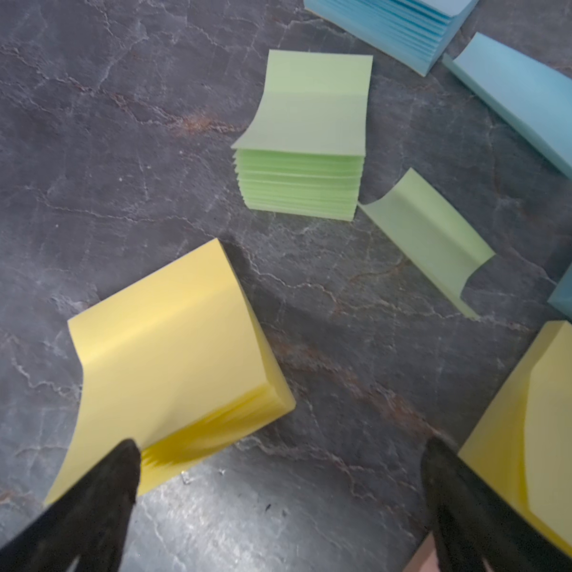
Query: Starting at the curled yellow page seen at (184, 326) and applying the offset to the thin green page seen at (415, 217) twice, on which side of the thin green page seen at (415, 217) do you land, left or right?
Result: right
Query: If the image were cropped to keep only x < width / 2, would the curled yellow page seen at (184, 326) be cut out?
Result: no
